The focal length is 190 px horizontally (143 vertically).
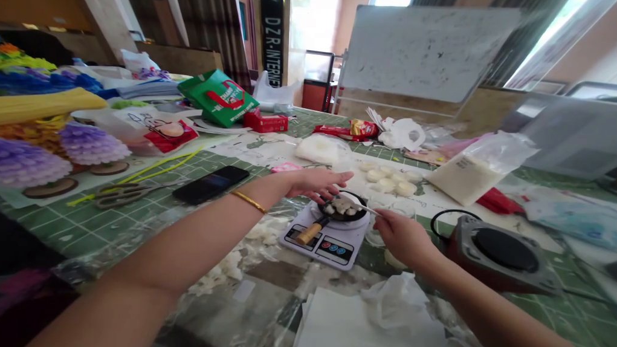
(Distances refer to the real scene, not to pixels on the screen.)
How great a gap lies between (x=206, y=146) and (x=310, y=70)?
2.86 metres

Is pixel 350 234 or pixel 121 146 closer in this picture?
pixel 350 234

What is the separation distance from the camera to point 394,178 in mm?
553

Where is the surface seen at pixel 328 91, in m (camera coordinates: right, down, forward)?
(0.314, -1.704, 2.898)

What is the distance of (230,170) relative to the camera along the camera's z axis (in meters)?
0.55

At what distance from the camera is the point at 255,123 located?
0.81m

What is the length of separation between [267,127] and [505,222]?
34.90 inches

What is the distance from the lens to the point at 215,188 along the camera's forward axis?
1.583 feet

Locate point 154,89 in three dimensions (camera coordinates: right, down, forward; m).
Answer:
(-0.709, -0.517, 0.905)

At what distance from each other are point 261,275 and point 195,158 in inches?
19.06

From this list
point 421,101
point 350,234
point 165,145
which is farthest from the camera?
point 421,101

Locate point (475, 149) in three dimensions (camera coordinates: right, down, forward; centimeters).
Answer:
(42.8, -8.3, 45.9)

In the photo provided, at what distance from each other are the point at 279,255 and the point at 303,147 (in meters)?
0.42

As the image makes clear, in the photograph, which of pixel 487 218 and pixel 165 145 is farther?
pixel 165 145

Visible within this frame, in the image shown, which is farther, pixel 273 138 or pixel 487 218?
pixel 273 138

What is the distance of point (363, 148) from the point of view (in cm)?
79.5

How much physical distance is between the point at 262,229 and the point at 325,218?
0.12 metres

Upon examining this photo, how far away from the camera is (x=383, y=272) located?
324 mm

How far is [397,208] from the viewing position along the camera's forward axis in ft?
1.49

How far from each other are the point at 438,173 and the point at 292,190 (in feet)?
1.59

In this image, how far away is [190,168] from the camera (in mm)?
550

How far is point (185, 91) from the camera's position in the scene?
2.308 feet

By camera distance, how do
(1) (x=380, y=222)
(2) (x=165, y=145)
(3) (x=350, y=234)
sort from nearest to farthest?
1. (1) (x=380, y=222)
2. (3) (x=350, y=234)
3. (2) (x=165, y=145)
